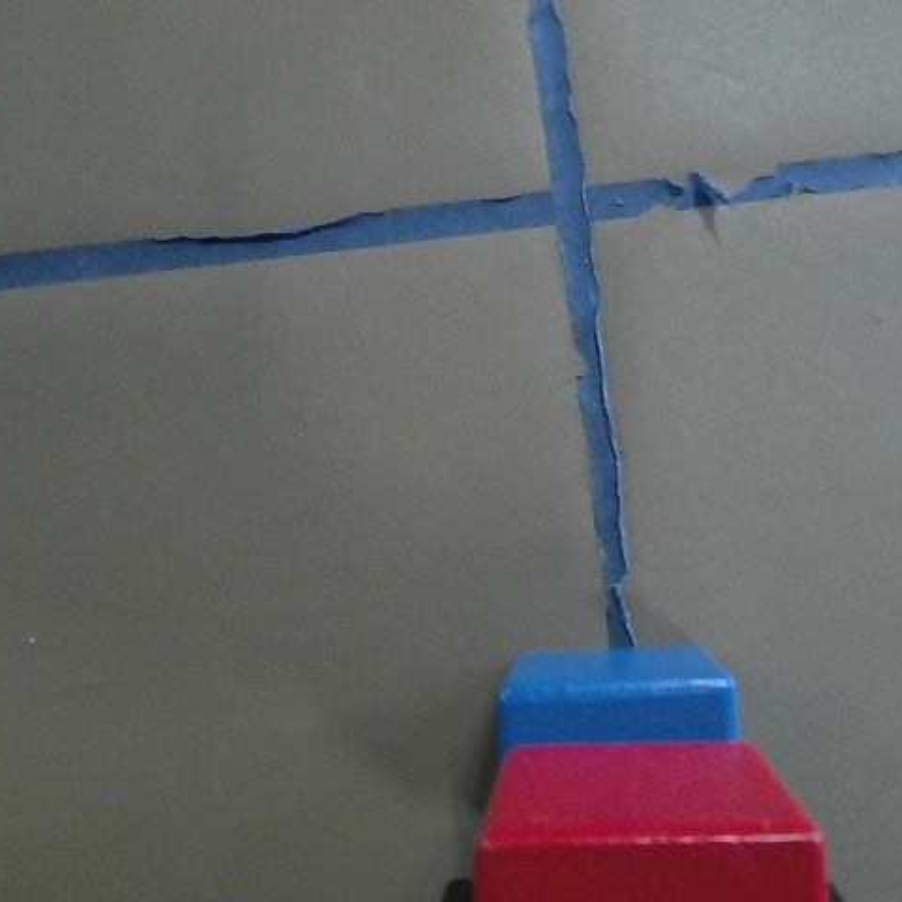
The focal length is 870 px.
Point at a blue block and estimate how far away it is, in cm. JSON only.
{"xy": [622, 694], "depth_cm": 18.2}
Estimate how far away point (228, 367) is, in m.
0.238
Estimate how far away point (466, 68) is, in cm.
24.6
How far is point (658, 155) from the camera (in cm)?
24.5
